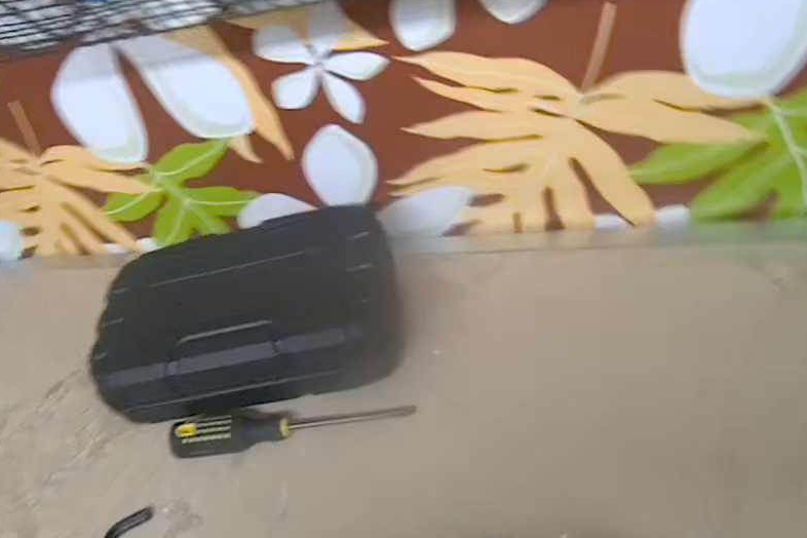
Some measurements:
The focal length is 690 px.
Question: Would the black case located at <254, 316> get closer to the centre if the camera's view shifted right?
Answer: no

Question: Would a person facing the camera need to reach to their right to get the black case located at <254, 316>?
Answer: yes

